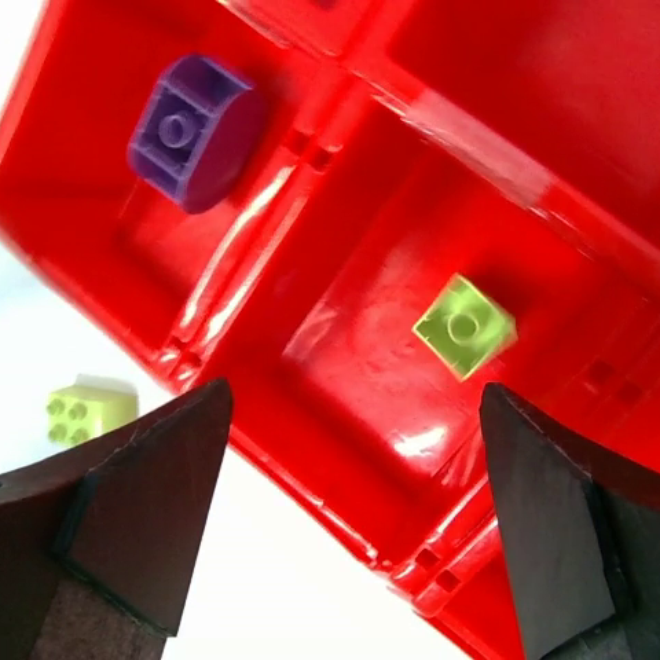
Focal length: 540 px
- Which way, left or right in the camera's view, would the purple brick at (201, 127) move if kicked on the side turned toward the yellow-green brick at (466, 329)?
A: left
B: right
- A
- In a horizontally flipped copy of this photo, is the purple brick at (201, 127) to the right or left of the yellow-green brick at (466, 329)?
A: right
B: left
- A
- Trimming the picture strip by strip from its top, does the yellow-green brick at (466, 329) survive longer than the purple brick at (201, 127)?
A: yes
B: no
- A
